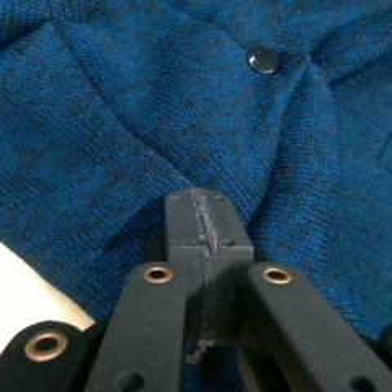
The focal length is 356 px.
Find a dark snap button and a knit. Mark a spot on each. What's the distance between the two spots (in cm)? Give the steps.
Dark snap button: pixel (262, 61), depth ≈ 13.7 cm
Knit: pixel (64, 123), depth ≈ 12.0 cm
Gap across the image ≈ 7.7 cm
Depth gap = 13.7 - 12.0 = 1.7 cm
Total distance = √(gap across the image² + depth gap²) = √(7.7² + 1.7²) = 7.9 cm
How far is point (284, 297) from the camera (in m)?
0.063
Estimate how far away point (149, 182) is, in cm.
9.8
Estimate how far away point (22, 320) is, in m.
0.102
